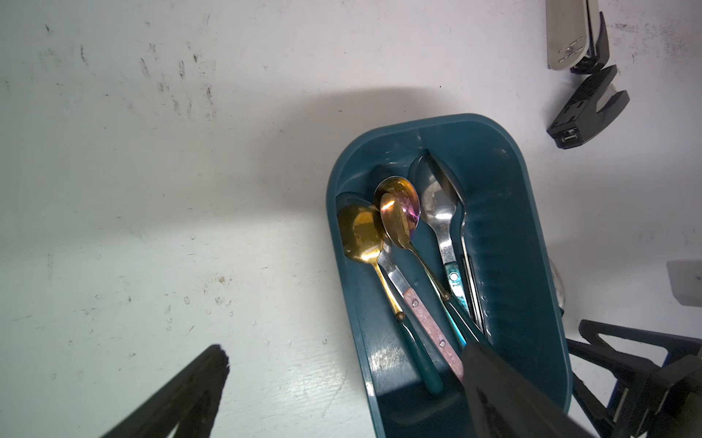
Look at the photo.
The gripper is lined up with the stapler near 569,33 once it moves 0.259 meters right and 0.137 meters up.
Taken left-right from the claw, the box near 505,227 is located 0.141 meters right.
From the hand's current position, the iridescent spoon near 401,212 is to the right.
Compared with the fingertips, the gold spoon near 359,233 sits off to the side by 0.010 meters right.
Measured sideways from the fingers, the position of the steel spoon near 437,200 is 0.082 meters right.
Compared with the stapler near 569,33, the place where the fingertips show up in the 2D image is lower.
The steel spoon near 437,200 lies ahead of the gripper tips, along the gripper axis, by 0.145 meters.
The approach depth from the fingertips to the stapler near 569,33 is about 0.282 meters.
